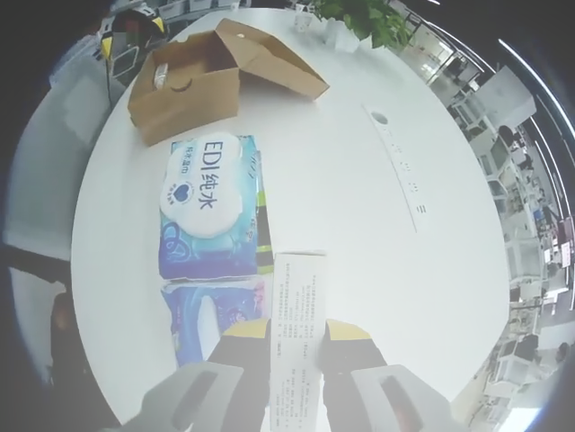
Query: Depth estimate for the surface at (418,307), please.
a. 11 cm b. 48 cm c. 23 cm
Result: c. 23 cm
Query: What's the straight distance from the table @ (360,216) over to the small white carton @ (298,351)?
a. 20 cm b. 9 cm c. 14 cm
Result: a. 20 cm
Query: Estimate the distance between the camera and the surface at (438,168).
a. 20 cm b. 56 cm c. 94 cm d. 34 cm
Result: d. 34 cm
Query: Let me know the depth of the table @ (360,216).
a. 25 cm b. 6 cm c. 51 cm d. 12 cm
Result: a. 25 cm
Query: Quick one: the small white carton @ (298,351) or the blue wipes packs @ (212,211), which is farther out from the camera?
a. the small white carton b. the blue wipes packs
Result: b. the blue wipes packs
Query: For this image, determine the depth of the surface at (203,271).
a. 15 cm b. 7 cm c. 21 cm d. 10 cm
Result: a. 15 cm
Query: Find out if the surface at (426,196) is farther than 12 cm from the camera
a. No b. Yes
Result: b. Yes
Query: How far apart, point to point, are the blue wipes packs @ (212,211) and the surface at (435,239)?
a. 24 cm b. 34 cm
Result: b. 34 cm
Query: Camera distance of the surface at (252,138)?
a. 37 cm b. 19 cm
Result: b. 19 cm
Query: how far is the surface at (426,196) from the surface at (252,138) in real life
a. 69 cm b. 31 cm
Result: b. 31 cm
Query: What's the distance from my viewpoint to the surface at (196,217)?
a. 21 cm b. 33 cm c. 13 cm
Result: c. 13 cm
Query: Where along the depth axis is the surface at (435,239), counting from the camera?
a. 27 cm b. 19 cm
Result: a. 27 cm
